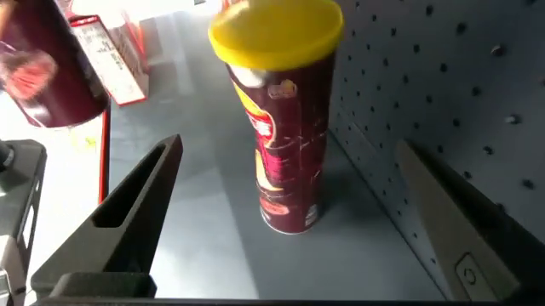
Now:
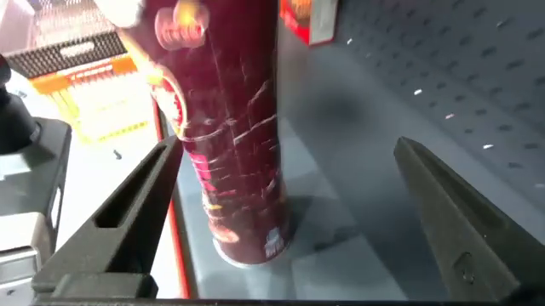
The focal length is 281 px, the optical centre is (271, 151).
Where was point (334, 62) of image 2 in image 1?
hidden
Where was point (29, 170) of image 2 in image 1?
[4, 194]
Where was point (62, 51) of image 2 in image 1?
hidden
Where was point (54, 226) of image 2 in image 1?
[26, 245]
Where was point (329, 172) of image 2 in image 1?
[239, 216]
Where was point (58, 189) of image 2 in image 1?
[31, 208]
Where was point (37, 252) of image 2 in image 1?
[6, 273]
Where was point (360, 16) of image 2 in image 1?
hidden
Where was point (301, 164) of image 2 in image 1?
[216, 207]
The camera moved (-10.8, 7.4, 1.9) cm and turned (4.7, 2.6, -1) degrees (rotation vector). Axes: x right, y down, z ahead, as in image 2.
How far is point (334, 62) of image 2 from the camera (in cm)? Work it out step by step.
Match in image 1: hidden, so can't triangulate
Depth by eye ≈ 42.1 cm
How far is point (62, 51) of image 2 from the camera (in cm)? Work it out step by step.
Match in image 1: hidden, so can't triangulate
Depth by eye ≈ 72.4 cm
